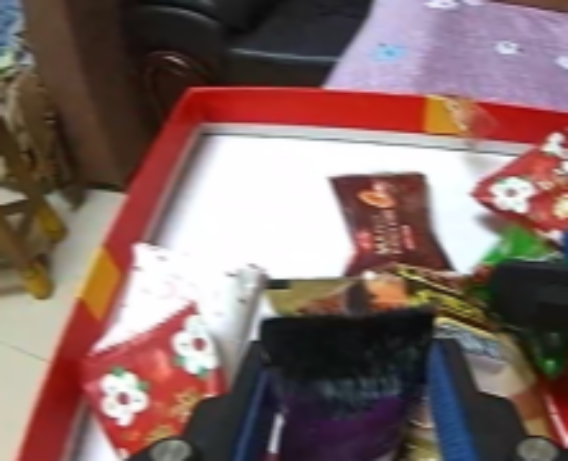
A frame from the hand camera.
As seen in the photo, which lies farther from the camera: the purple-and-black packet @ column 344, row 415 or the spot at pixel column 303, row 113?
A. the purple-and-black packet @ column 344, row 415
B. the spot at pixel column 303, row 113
B
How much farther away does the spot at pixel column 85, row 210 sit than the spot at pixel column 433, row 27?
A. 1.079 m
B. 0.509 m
A
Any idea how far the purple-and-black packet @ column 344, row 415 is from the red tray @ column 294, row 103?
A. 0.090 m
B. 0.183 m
B
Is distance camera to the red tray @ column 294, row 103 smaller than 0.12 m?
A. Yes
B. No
B
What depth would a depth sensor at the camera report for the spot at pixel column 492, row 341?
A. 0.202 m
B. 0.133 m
B
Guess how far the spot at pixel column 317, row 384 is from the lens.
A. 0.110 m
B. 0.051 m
A
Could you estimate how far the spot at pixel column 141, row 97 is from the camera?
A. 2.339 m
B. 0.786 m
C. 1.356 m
C
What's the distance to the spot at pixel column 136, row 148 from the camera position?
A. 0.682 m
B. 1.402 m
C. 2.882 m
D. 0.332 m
B
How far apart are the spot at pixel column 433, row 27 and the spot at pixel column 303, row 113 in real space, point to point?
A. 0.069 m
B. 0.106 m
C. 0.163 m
C
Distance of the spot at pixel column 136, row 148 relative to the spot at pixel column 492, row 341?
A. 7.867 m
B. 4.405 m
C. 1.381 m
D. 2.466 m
C
